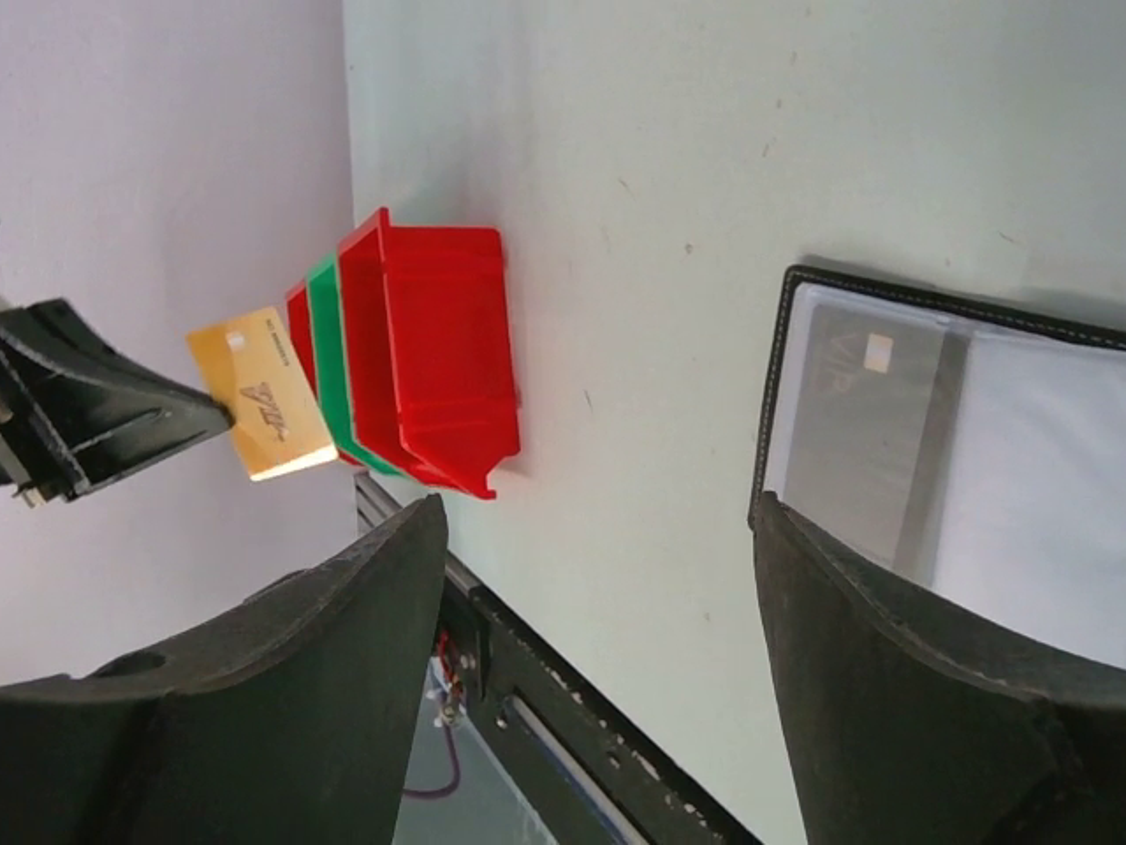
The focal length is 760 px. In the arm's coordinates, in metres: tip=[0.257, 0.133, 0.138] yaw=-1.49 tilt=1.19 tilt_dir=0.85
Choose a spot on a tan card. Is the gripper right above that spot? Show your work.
Tan card: pixel (245, 352)
Going straight down, the gripper lands at: (971, 449)
Gap right in the picture ≈ -0.308 m
Gap up in the picture ≈ 0.012 m
Picture right, in the arm's axes = (cos(yaw), sin(yaw)) = (cos(-1.49), sin(-1.49)) = (0.081, -0.997)
Picture up, in the arm's axes = (-sin(yaw), cos(yaw)) = (0.997, 0.081)
Move = gap right × picture right + gap up × picture up = -0.308 × (0.081, -0.997) + 0.012 × (0.997, 0.081) = (-0.013, 0.308) m
Goal = tip + move = (0.257, 0.133) + (-0.013, 0.308) = (0.244, 0.441) m
Distance to move = √((-0.013)² + 0.308²) = 0.308 m
Lined up (within 0.02 m)? 0.308 ≥ 0.02, so no
